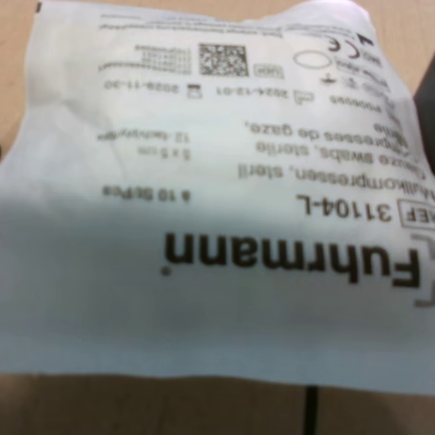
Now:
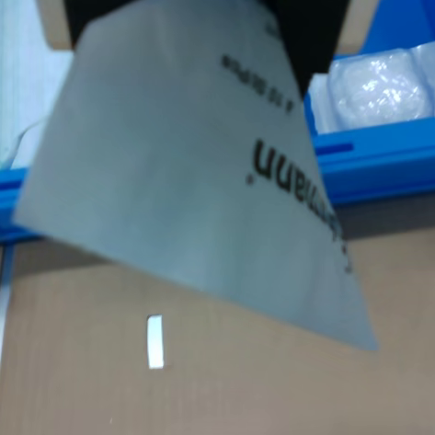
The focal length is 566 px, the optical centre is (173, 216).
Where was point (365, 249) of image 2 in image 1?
out of view
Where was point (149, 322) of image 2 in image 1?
out of view
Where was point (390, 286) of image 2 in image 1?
out of view
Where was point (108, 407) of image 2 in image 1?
out of view
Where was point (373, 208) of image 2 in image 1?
out of view
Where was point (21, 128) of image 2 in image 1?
out of view
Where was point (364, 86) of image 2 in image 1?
out of view
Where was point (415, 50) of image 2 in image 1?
out of view
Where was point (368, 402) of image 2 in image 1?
out of view
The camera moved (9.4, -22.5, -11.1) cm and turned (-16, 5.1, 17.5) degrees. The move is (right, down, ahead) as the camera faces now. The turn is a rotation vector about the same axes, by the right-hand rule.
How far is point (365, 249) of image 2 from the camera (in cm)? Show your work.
Same point in image 1: out of view, so can't triangulate
Depth by eye ≈ 30.7 cm
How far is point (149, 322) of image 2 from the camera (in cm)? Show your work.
Same point in image 1: out of view, so can't triangulate
Depth by eye ≈ 29.8 cm
